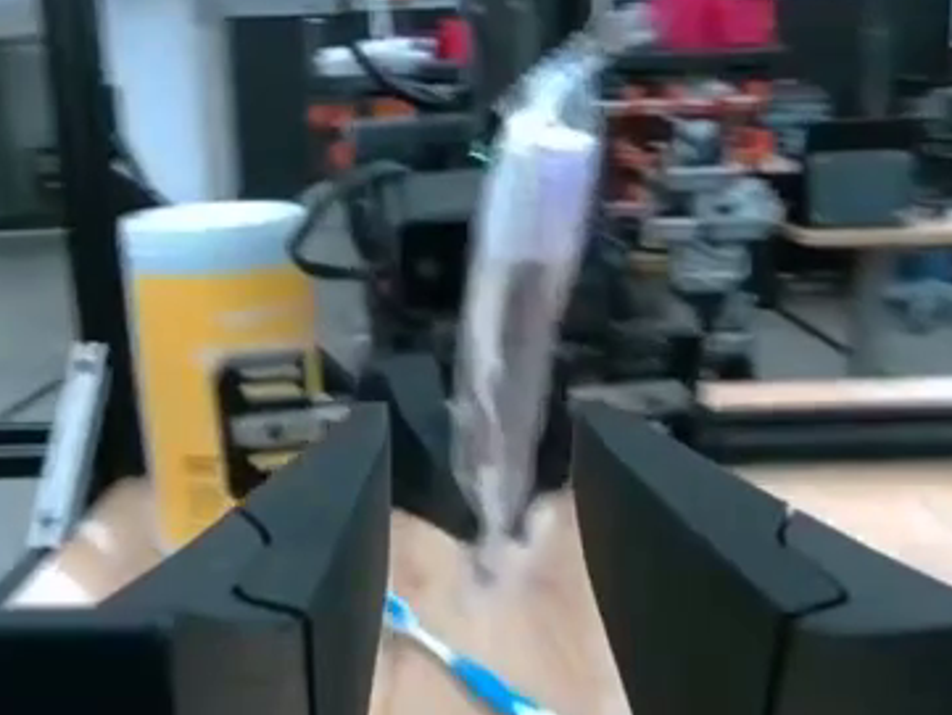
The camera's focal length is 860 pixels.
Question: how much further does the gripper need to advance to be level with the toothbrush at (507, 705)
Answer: 190 millimeters

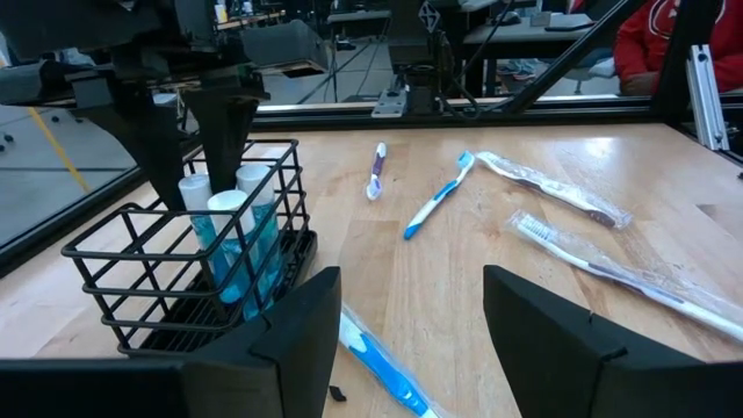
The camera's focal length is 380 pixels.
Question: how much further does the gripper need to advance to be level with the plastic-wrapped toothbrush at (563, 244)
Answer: 195 millimeters

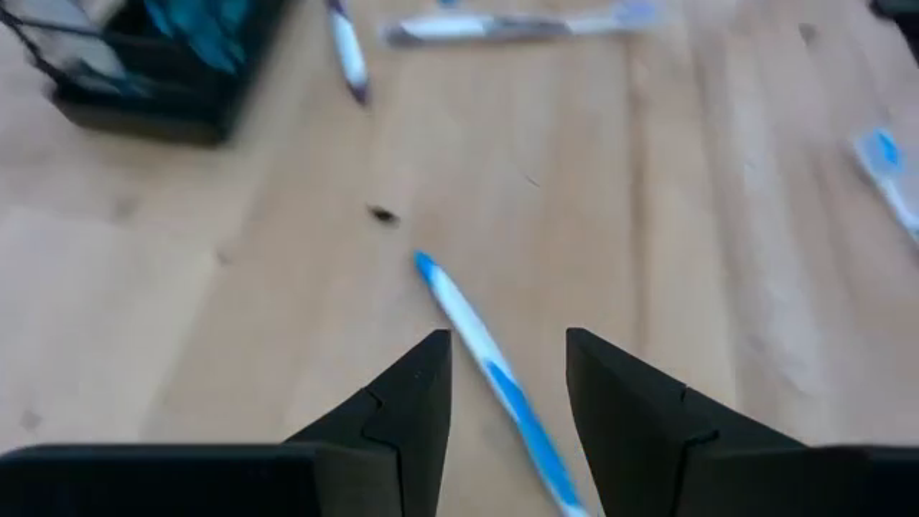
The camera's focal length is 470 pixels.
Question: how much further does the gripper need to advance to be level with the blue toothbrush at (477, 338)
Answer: 74 millimeters

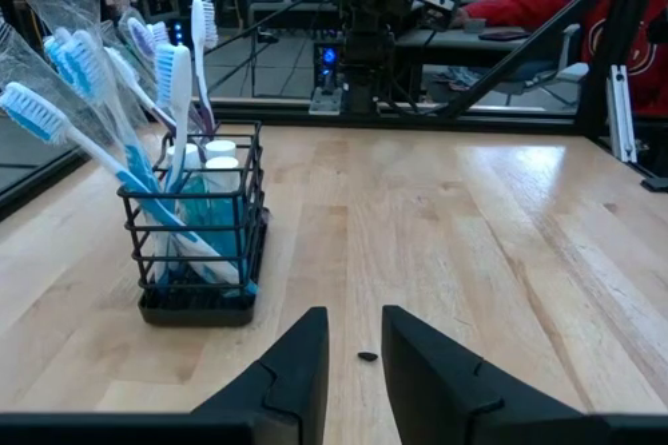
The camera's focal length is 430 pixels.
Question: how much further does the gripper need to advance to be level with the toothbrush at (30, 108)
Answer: 132 millimeters

